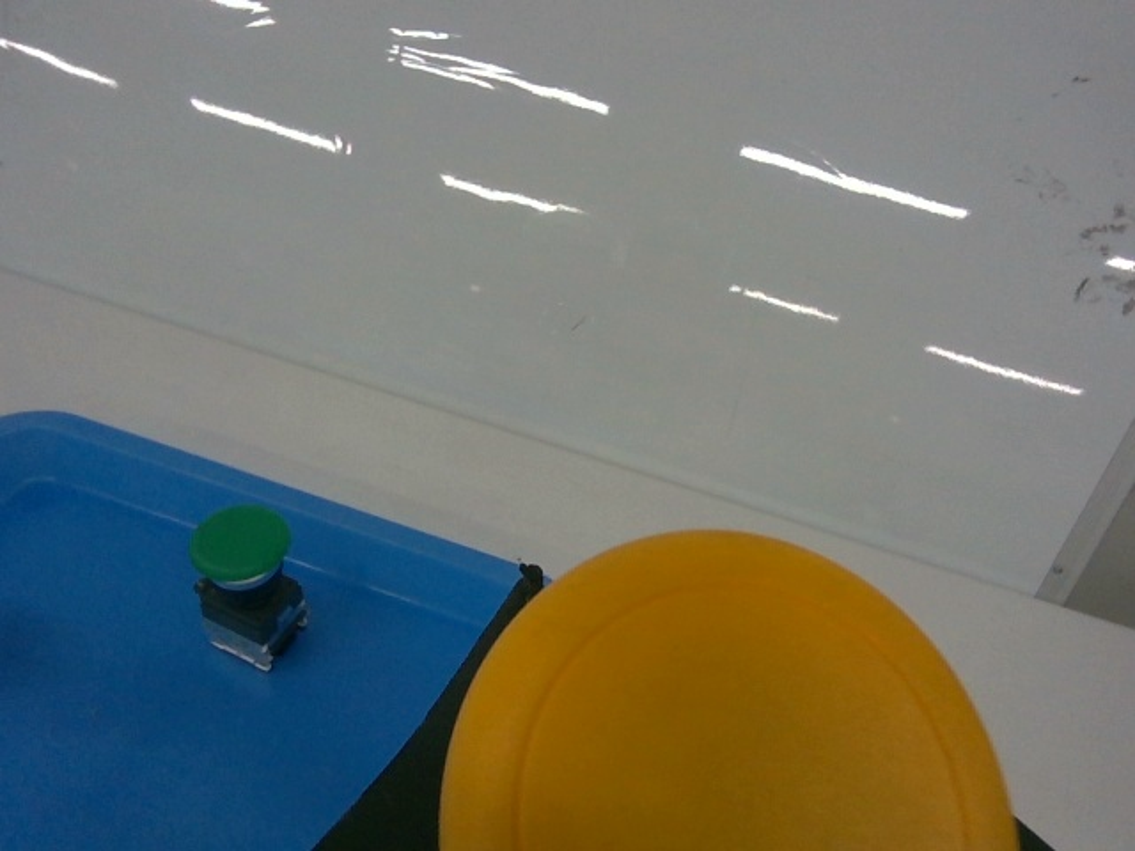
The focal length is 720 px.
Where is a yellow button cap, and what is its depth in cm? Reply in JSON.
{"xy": [726, 711], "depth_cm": 6.4}
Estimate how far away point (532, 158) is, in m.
0.443
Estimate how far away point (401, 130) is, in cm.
44.9
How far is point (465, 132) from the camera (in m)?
0.444
